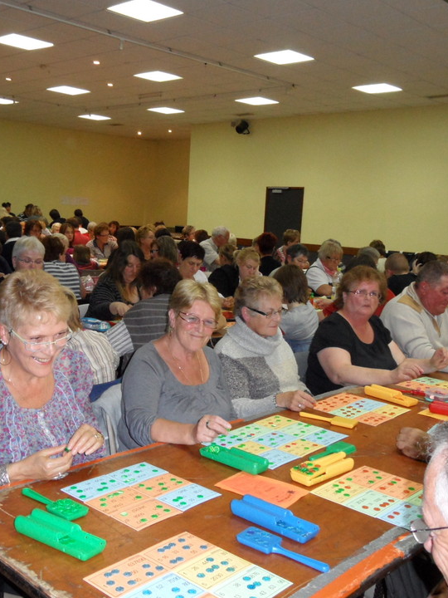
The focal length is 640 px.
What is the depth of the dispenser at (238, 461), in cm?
191.1
